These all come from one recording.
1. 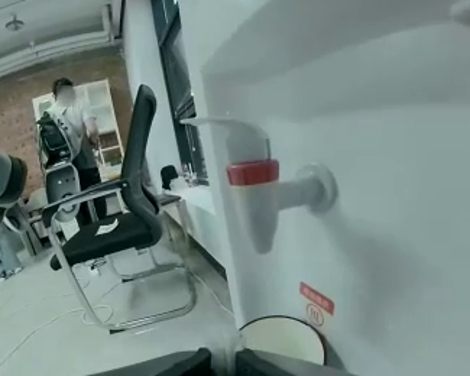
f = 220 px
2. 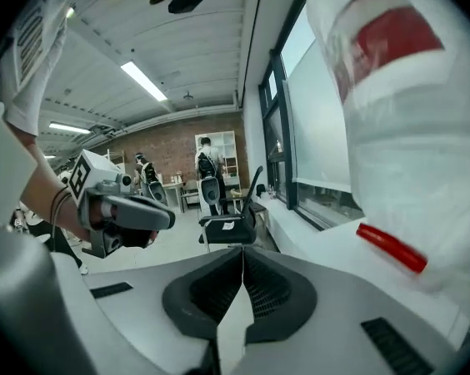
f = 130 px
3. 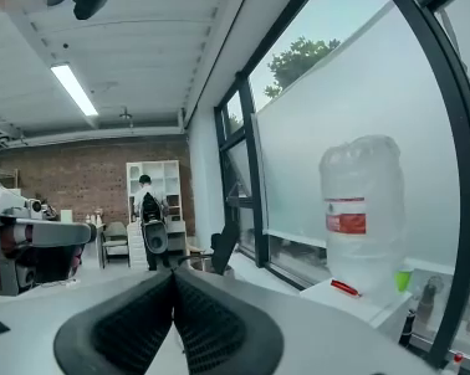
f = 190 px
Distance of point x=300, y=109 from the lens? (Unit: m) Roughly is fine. 1.4 m
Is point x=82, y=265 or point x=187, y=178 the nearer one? Point x=82, y=265
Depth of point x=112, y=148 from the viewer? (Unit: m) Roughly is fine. 3.2 m
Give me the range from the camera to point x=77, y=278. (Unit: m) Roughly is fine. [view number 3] 2.0 m
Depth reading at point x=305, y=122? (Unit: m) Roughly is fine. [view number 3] 1.4 m
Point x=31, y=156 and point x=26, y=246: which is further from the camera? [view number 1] Point x=31, y=156
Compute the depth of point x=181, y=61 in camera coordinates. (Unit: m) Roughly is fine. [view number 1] 2.0 m
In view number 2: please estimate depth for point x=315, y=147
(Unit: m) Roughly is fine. 1.0 m
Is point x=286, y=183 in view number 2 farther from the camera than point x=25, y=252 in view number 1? No
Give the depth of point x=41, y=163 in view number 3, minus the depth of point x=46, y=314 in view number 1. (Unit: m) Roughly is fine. 1.5 m
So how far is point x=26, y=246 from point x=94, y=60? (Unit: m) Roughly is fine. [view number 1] 2.8 m
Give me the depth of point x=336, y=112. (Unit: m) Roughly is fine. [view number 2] 0.6 m
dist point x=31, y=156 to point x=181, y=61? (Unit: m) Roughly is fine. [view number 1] 2.5 m
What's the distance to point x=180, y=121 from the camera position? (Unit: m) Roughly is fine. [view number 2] 3.2 m
